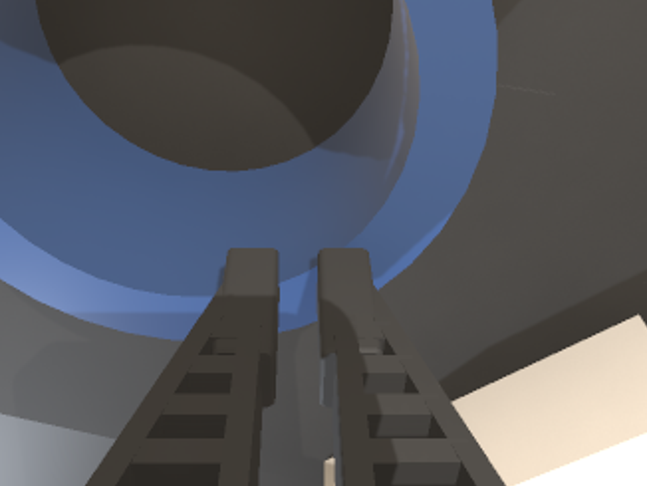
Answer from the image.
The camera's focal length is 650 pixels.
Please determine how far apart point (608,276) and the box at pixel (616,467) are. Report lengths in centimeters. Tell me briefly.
Best guess: 4.9 centimetres.

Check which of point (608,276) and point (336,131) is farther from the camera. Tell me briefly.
Point (608,276), by depth.

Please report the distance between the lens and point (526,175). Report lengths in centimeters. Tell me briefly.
Looks like 15.9 centimetres.

